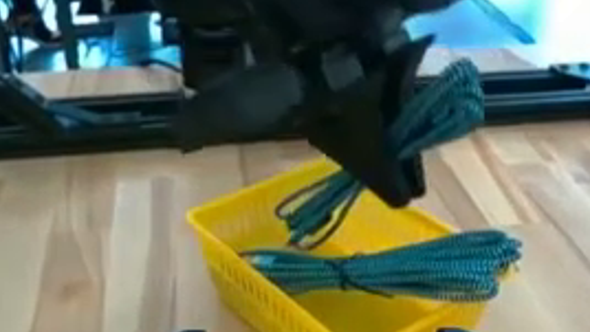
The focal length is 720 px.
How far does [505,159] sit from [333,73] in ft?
1.07

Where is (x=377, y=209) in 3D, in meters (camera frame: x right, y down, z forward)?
(0.050, 0.027, 0.436)

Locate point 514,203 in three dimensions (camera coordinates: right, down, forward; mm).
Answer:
(161, 28, 532)

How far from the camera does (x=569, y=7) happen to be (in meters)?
3.60

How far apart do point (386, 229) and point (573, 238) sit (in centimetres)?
14.8

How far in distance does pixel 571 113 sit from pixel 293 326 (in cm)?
40.2

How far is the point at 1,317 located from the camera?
415mm

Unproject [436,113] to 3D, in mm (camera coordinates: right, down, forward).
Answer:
(64, -23, 330)

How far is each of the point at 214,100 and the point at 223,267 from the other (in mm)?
143

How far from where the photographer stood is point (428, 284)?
1.151 feet

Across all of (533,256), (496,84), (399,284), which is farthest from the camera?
(496,84)

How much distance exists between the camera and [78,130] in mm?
589

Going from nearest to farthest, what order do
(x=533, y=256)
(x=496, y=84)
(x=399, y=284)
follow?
(x=399, y=284)
(x=533, y=256)
(x=496, y=84)

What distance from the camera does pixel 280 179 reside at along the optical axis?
458 mm

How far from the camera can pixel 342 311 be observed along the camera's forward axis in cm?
42.0

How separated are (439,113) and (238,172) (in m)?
0.27

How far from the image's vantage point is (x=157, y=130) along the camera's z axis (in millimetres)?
597

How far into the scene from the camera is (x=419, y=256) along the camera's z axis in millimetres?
361

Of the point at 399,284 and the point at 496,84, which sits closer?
the point at 399,284

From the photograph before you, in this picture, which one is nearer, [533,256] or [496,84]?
[533,256]

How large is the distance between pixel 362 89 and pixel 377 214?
139 millimetres

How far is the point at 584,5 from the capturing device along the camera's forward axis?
363.0 cm
